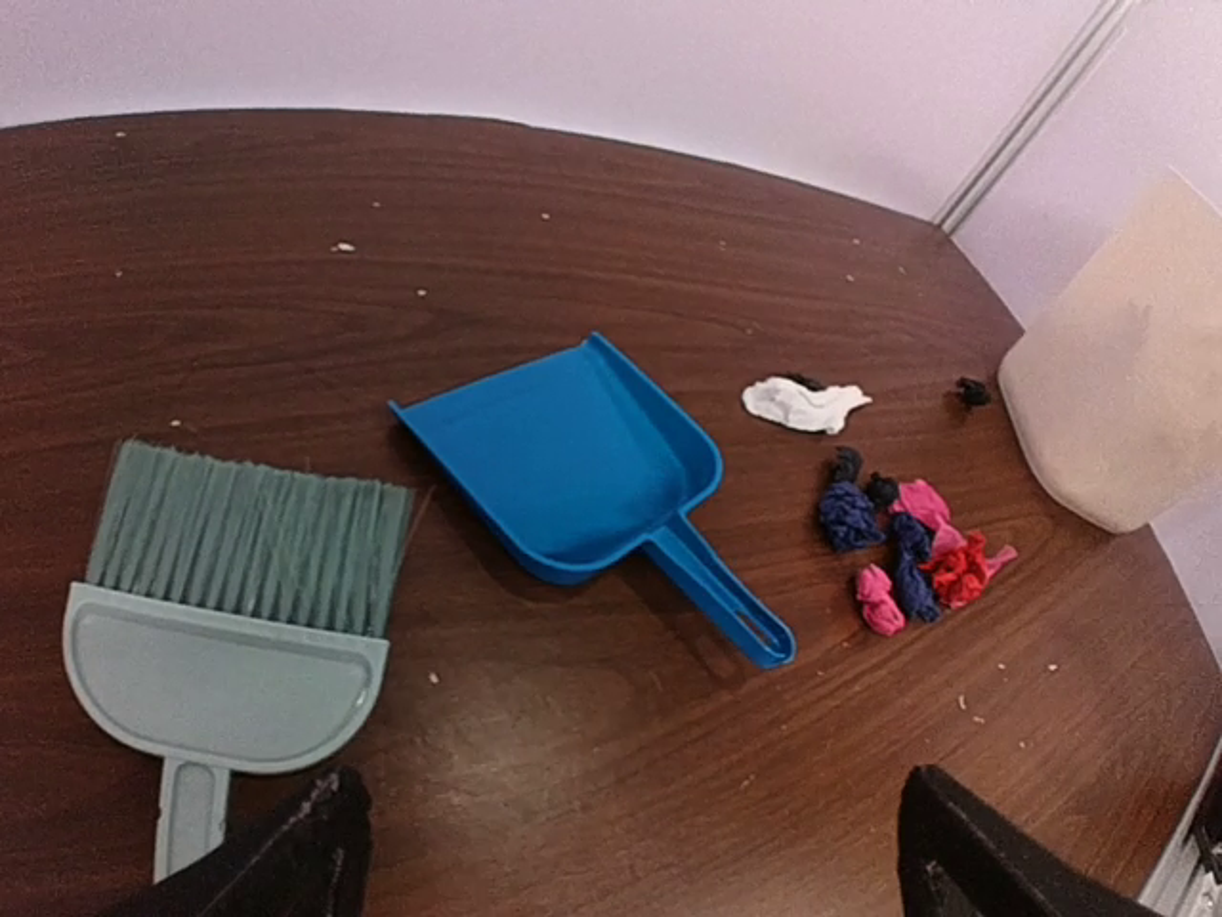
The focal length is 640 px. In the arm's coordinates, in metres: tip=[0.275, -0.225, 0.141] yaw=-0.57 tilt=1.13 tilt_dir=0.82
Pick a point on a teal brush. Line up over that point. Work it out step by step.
Teal brush: pixel (226, 644)
Spot straight below the gripper: (490, 857)
Error right in the picture: about -0.101 m
Error up in the picture: about 0.053 m
Picture right, in the arm's axes = (cos(yaw), sin(yaw)) = (cos(-0.57), sin(-0.57)) = (0.842, -0.540)
Picture up, in the arm's axes = (-sin(yaw), cos(yaw)) = (0.540, 0.842)
Move = error right * picture right + error up * picture up = -0.101 * (0.842, -0.540) + 0.053 * (0.540, 0.842) = (-0.056, 0.099) m
New position = tip + move = (0.275, -0.225) + (-0.056, 0.099) = (0.219, -0.126) m
Length of the move = sqrt((-0.056)^2 + 0.099^2) = 0.114 m
Lined up to begin with (within 0.02 m)? 0.114 >= 0.02, so no
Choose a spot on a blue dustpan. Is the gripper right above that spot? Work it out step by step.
Blue dustpan: pixel (575, 457)
Spot straight below the gripper: (490, 857)
Error right in the picture: about 0.018 m
Error up in the picture: about 0.174 m
Picture right, in the arm's axes = (cos(yaw), sin(yaw)) = (cos(-0.57), sin(-0.57)) = (0.842, -0.540)
Picture up, in the arm's axes = (-sin(yaw), cos(yaw)) = (0.540, 0.842)
Move = error right * picture right + error up * picture up = 0.018 * (0.842, -0.540) + 0.174 * (0.540, 0.842) = (0.109, 0.137) m
New position = tip + move = (0.275, -0.225) + (0.109, 0.137) = (0.384, -0.088) m
Length of the move = sqrt(0.109^2 + 0.137^2) = 0.175 m
Lined up (within 0.02 m)? 0.175 >= 0.02, so no
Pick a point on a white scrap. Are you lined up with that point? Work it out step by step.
White scrap: pixel (783, 402)
Spot straight below the gripper: (490, 857)
Error right in the picture: about 0.134 m
Error up in the picture: about 0.244 m
Picture right, in the arm's axes = (cos(yaw), sin(yaw)) = (cos(-0.57), sin(-0.57)) = (0.842, -0.540)
Picture up, in the arm's axes = (-sin(yaw), cos(yaw)) = (0.540, 0.842)
Move = error right * picture right + error up * picture up = 0.134 * (0.842, -0.540) + 0.244 * (0.540, 0.842) = (0.245, 0.133) m
New position = tip + move = (0.275, -0.225) + (0.245, 0.133) = (0.520, -0.092) m
Length of the move = sqrt(0.245^2 + 0.133^2) = 0.279 m
Lined up (within 0.02 m)? 0.279 >= 0.02, so no
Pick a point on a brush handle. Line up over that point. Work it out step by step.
Brush handle: pixel (193, 788)
Spot straight below the gripper: (490, 857)
Error right in the picture: about -0.100 m
Error up in the picture: about 0.002 m
Picture right, in the arm's axes = (cos(yaw), sin(yaw)) = (cos(-0.57), sin(-0.57)) = (0.842, -0.540)
Picture up, in the arm's axes = (-sin(yaw), cos(yaw)) = (0.540, 0.842)
Move = error right * picture right + error up * picture up = -0.100 * (0.842, -0.540) + 0.002 * (0.540, 0.842) = (-0.083, 0.056) m
New position = tip + move = (0.275, -0.225) + (-0.083, 0.056) = (0.192, -0.169) m
Length of the move = sqrt((-0.083)^2 + 0.056^2) = 0.100 m
Lined up to begin with (within 0.02 m)? 0.100 >= 0.02, so no
